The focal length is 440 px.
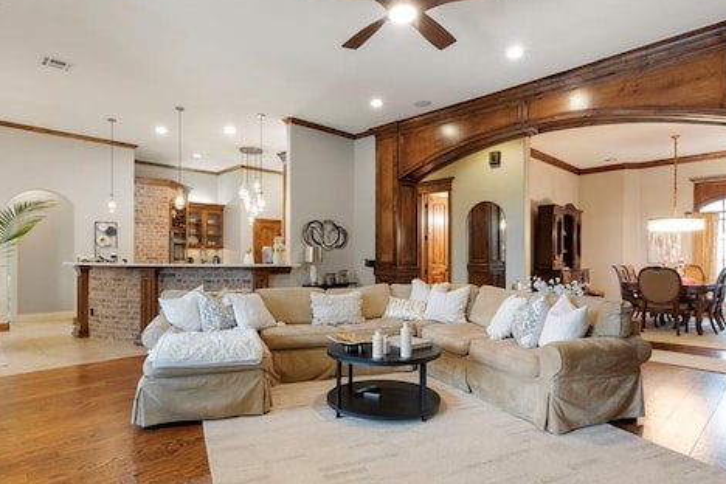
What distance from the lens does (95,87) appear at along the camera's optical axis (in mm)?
5622

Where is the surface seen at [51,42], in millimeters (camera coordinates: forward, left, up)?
(4417, 3028, 1934)

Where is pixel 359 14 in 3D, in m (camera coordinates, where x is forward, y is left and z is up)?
(3.77, 0.03, 1.91)

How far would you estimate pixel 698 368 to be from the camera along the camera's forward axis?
14.8ft

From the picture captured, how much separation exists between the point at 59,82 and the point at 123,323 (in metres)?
3.17

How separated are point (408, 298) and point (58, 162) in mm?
6515

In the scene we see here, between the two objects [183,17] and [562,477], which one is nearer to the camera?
[562,477]

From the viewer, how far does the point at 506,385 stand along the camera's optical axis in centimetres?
331

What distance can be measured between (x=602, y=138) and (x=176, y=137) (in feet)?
24.2

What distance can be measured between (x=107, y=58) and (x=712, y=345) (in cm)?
807

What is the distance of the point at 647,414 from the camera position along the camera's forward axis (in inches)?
129

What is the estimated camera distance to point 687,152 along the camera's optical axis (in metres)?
8.50

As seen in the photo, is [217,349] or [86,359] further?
[86,359]

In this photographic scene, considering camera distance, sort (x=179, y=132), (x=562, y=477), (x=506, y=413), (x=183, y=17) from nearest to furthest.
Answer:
1. (x=562, y=477)
2. (x=506, y=413)
3. (x=183, y=17)
4. (x=179, y=132)

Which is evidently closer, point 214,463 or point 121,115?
point 214,463

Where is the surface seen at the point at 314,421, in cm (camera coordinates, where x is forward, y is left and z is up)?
(311, 35, -129)

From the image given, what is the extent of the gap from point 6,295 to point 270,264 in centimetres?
444

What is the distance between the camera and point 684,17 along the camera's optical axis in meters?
3.77

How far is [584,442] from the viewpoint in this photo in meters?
2.75

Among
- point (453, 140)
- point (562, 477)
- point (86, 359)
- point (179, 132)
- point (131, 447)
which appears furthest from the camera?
point (179, 132)

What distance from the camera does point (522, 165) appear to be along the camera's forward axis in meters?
6.89

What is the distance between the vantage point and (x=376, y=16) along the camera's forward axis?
3850 millimetres

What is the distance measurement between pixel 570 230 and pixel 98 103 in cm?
826
